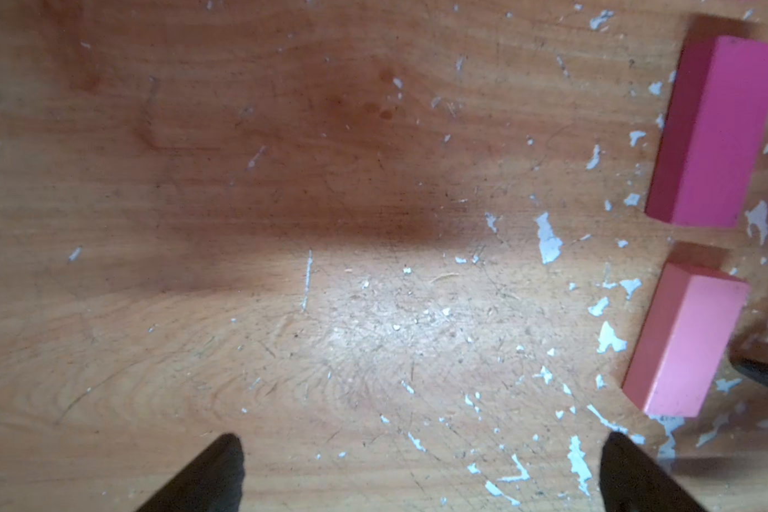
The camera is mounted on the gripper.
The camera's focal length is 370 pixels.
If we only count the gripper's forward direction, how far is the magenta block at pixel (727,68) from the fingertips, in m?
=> Approx. 0.071 metres.
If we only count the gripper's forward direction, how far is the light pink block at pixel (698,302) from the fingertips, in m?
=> Approx. 0.059 metres.
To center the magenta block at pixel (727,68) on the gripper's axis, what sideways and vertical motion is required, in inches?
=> It's 4.0 inches right and 3.2 inches up in the gripper's frame.
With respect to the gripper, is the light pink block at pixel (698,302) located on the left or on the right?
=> Right, I think.
